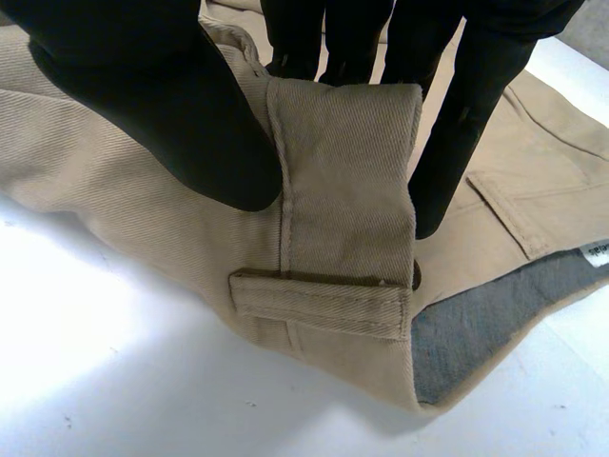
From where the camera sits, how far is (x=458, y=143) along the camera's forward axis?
0.120m

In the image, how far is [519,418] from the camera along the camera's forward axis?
0.147 metres

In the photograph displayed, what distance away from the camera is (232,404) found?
12.0 cm

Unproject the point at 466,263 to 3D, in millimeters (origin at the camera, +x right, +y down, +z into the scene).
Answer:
(80, 18, 180)

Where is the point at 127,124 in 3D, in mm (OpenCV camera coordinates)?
(-32, -18, 68)

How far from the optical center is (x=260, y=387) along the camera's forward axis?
12.5 cm

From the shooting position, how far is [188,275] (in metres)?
0.126

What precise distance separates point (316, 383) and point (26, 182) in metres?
0.122

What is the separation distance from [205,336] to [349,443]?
0.197 ft

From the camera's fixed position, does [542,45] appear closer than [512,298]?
No

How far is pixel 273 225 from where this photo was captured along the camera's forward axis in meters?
0.114

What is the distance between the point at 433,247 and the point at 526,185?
94 mm

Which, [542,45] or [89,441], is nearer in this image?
[89,441]

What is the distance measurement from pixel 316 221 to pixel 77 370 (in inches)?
3.42

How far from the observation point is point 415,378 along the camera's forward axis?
5.62 inches

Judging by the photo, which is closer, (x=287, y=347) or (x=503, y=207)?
(x=287, y=347)

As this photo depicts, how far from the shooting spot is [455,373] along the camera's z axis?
0.148 meters

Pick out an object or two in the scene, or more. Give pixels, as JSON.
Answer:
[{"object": "stiff waistband", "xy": [348, 190]}]
